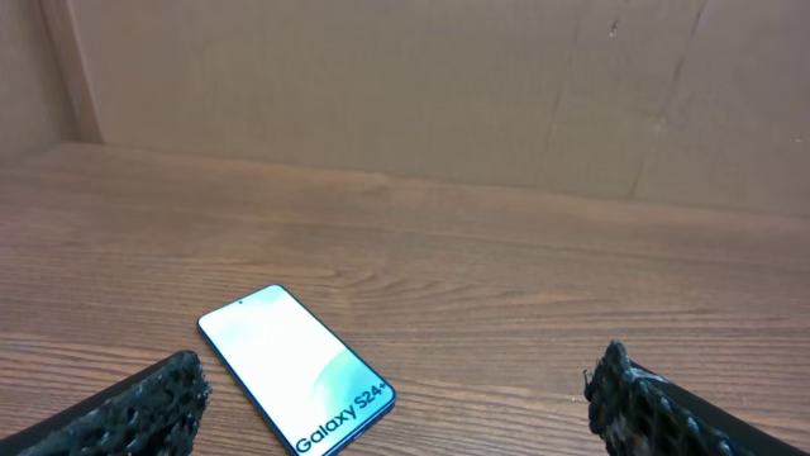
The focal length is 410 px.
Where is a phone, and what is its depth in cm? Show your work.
Position in the image: (319, 394)
Edges: (251, 398), (334, 335)
Span in the image = sqrt((334 - 251)^2 + (398 - 335)^2) = 104 px
True span: about 7.1 cm
Distance from the camera = focal length * true span / span in the image = 410 * 7.1 / 104 = 28.0 cm
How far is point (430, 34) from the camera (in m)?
0.530
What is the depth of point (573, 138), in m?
0.583
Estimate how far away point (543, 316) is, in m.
0.371
